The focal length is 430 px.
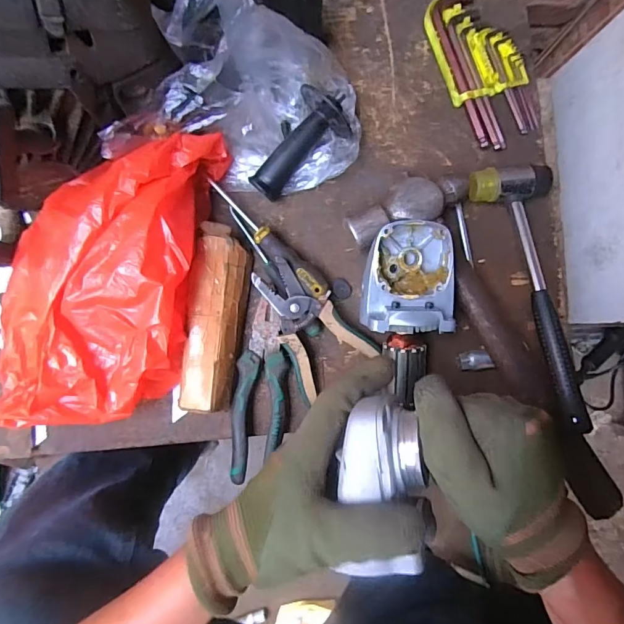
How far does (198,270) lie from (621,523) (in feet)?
4.77

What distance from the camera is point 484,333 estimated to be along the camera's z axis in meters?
0.41

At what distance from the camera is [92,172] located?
1.225ft

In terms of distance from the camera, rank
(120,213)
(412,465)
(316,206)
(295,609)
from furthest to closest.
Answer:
(295,609), (316,206), (120,213), (412,465)

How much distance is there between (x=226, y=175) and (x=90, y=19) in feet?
0.59

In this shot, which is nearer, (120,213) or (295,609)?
(120,213)

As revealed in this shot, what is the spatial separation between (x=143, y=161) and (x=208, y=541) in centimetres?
29.8

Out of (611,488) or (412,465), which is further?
(611,488)

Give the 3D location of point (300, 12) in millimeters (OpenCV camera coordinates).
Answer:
(-10, -276, 392)

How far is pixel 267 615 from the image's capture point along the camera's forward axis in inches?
48.62

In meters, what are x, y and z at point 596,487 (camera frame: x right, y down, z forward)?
(0.256, 0.158, 0.378)

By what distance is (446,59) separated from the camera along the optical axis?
1.505 feet

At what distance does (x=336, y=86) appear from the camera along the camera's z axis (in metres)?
0.44

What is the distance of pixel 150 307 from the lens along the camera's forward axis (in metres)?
0.36

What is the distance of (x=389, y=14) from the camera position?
0.47 m

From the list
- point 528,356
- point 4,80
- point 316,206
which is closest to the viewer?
point 4,80

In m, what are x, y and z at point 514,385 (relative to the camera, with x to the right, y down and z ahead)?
(0.191, 0.069, 0.397)

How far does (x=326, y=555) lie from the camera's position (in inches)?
9.11

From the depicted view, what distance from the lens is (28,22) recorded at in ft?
0.91

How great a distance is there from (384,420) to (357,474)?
3.6 centimetres

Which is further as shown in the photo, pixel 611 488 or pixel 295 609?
pixel 295 609

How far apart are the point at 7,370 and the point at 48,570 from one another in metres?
0.19

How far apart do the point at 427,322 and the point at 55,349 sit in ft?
1.05
